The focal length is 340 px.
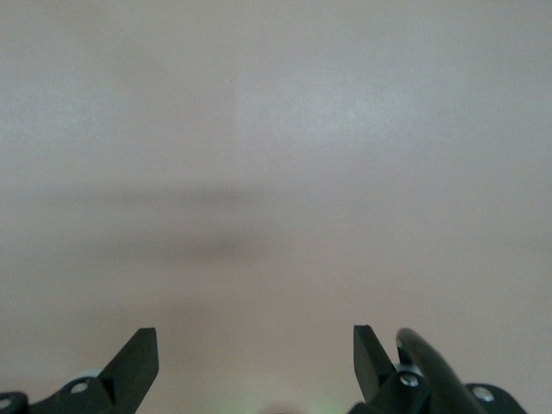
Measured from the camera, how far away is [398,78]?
0.567 metres

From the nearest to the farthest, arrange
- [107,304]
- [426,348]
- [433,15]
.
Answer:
[426,348]
[433,15]
[107,304]

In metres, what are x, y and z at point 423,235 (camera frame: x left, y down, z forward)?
(-0.273, 0.051, 0.622)

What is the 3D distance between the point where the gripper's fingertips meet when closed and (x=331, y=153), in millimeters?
469

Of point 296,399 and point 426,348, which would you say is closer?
point 426,348

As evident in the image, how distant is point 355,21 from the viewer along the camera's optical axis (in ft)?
1.806

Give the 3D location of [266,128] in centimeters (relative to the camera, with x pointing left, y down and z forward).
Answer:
(2.1, -14.0, 58.4)

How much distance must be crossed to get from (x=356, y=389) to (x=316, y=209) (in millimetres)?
392

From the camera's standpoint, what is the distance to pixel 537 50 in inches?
21.89

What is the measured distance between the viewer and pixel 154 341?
0.155m

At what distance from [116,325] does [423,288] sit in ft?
2.002

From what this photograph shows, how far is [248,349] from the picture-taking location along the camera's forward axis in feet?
2.204

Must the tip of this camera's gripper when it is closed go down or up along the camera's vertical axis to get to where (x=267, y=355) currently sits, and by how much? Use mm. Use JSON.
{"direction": "down", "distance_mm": 239}

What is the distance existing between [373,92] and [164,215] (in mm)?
433

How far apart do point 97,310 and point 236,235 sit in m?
0.322

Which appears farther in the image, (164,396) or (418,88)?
(164,396)

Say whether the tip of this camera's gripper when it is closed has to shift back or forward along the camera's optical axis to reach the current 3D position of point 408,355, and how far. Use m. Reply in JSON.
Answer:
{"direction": "back", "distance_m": 0.053}

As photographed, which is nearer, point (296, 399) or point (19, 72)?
point (19, 72)

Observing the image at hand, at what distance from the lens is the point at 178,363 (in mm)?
679

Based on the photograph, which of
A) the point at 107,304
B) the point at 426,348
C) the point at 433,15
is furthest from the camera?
the point at 107,304

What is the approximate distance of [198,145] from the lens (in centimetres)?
59.2

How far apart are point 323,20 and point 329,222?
0.345 meters

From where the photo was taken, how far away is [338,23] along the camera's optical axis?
21.71 inches

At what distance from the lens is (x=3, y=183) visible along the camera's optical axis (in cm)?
60.7

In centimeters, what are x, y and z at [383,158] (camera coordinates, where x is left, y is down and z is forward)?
(-18.7, -8.9, 59.4)

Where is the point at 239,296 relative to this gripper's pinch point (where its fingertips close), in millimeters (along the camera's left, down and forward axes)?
(65, 111, 485)

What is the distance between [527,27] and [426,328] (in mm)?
561
